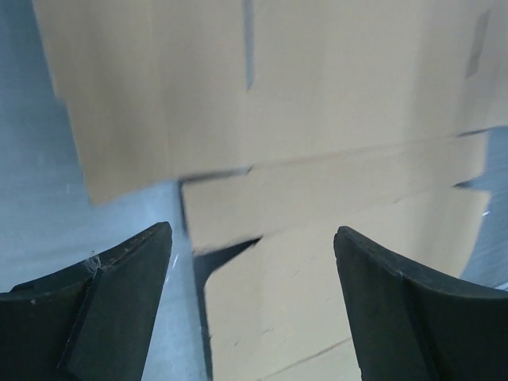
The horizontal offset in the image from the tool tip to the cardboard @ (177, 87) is 5.0 cm to the left.
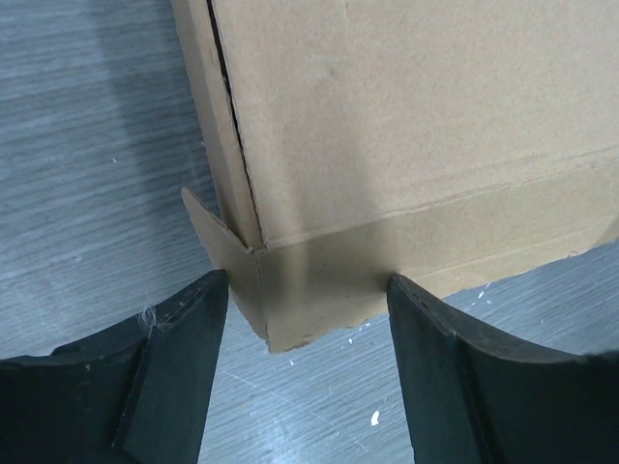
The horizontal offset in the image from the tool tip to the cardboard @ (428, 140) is 4.2 cm to the right.
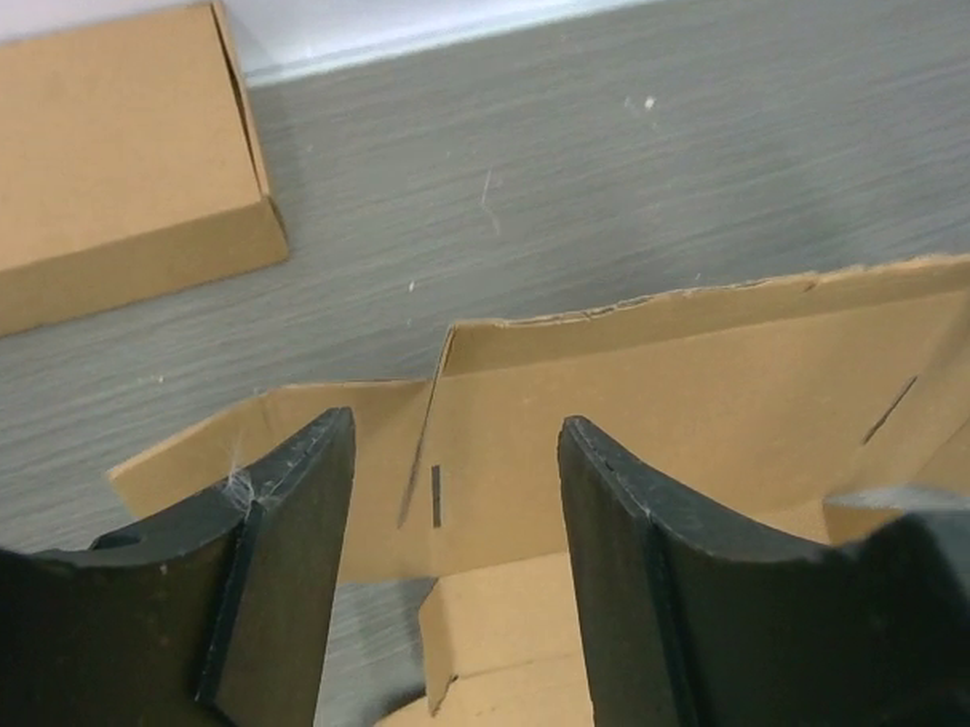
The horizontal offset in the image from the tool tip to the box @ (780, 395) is 15.6 cm to the right.
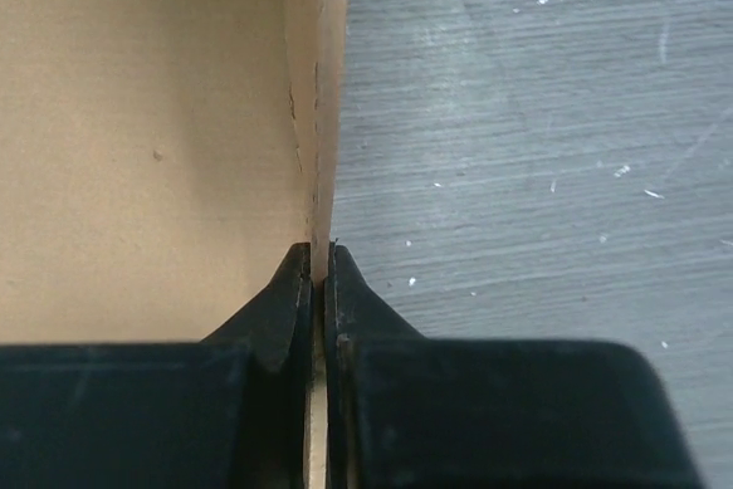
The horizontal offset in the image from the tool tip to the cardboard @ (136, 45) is 5.3 cm to the left.
